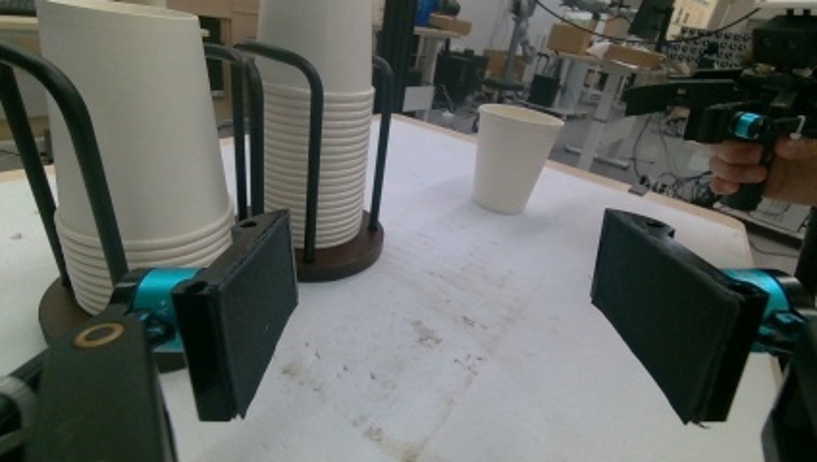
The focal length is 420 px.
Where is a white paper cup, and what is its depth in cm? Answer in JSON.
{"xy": [521, 131], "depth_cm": 35.9}
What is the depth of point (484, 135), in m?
0.38
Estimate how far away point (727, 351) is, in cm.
6.8
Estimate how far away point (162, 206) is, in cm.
17.8
